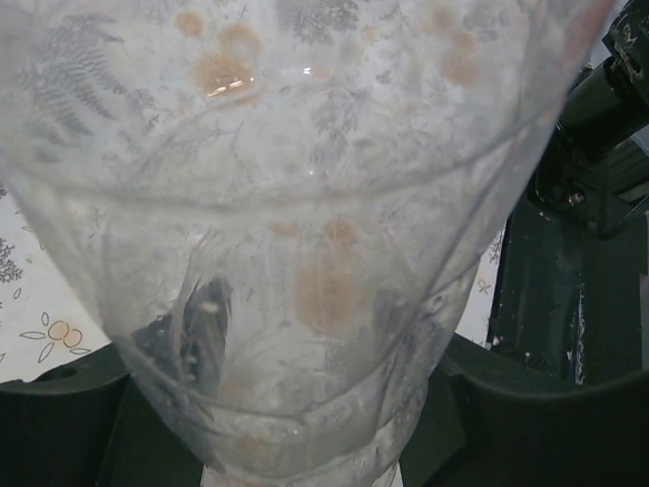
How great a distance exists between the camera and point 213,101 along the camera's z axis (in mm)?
298

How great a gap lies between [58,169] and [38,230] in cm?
3.7

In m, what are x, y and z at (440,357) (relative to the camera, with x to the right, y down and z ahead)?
(0.023, 0.022, 0.087)

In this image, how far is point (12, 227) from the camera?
0.222 metres

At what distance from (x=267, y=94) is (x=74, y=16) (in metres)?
0.141

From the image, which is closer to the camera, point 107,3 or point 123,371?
point 123,371

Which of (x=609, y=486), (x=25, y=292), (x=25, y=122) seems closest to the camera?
(x=609, y=486)

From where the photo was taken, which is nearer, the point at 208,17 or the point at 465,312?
the point at 465,312

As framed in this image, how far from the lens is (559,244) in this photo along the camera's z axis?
1.145 feet

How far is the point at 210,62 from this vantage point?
12.20 inches

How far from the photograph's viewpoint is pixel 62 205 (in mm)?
246

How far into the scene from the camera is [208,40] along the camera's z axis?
0.317m

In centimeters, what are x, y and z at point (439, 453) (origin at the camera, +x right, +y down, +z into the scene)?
(2.0, 3.7, 7.7)

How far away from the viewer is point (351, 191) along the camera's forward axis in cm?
29.8

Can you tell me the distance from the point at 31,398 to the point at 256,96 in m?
0.294

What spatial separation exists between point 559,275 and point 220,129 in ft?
0.887

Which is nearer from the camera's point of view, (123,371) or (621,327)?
(123,371)

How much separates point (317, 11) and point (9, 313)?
317 millimetres

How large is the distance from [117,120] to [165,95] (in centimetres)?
3.7

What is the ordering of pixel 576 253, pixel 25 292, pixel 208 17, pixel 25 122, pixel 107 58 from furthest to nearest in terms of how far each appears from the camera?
1. pixel 576 253
2. pixel 208 17
3. pixel 107 58
4. pixel 25 122
5. pixel 25 292

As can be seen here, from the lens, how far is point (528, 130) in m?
0.360

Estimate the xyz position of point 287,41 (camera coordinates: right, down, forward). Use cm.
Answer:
(-2.9, -15.8, 34.0)

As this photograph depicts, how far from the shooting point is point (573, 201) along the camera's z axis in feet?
1.208
